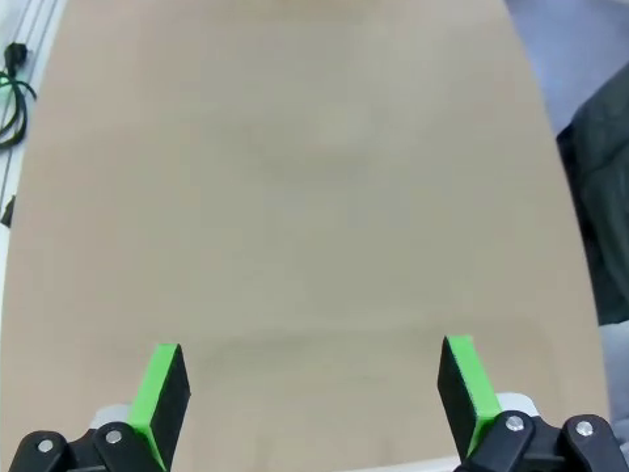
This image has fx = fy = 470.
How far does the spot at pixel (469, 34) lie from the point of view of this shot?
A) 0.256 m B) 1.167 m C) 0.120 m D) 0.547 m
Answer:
D
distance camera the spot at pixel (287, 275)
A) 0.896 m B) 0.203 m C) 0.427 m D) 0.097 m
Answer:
C
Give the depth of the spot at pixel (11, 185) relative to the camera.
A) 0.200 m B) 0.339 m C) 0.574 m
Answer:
C
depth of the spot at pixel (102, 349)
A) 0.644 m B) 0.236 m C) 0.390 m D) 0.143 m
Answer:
C
